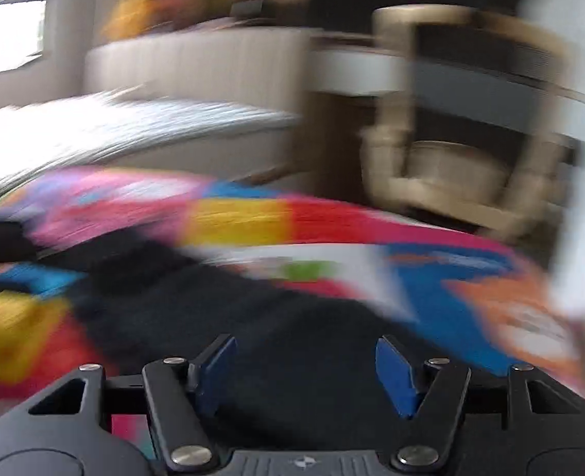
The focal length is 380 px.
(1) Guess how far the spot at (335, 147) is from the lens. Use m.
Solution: 1.60
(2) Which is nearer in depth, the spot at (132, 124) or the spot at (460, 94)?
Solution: spot at (460, 94)
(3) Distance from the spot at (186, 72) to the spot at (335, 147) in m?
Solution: 0.72
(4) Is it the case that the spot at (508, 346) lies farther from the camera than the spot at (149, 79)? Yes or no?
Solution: No.
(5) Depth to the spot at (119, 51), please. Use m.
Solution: 1.70
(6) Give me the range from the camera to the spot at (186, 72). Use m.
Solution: 1.50
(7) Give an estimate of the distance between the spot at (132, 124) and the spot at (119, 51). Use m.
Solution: 1.02
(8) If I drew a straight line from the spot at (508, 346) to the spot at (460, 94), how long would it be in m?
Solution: 0.75
